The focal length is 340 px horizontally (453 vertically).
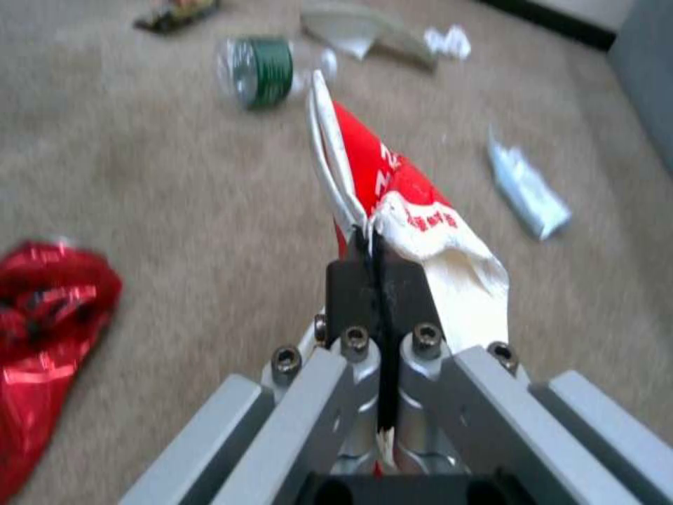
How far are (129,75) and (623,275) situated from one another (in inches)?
23.00

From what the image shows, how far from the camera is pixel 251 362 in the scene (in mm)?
234

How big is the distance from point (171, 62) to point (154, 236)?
0.795 ft

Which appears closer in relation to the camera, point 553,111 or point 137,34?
point 137,34

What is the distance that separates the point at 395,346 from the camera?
0.313 feet

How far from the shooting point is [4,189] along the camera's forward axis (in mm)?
276

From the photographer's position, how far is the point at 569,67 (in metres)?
0.767

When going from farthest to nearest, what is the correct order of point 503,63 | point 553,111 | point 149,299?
point 503,63
point 553,111
point 149,299

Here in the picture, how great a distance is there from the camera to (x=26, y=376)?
0.184m

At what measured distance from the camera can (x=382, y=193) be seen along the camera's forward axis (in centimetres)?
14.6

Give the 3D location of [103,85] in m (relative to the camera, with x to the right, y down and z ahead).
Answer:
(-0.263, -0.141, 0.382)

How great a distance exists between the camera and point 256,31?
541 millimetres

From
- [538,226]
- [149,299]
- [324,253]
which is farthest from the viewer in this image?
[538,226]

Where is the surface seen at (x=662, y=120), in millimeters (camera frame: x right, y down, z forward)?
(605, -182, 628)

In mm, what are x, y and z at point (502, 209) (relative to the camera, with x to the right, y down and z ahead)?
(194, -37, 395)

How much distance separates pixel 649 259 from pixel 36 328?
568 millimetres

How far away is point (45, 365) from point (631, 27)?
1210 mm

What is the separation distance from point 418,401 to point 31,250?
0.230 meters

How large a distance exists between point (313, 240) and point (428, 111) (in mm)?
282

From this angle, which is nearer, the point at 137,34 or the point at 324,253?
the point at 324,253

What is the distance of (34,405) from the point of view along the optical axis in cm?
18.2

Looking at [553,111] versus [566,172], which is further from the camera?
[553,111]

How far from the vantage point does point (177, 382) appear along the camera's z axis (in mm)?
217
